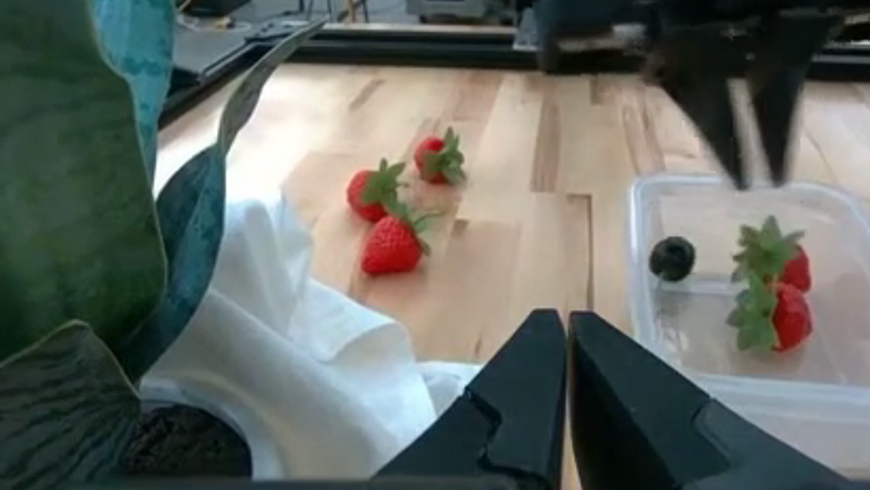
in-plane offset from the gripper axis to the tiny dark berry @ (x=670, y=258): right by 8.5 centimeters, then down by 9.9 centimeters
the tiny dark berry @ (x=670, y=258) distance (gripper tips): 29.5 centimeters
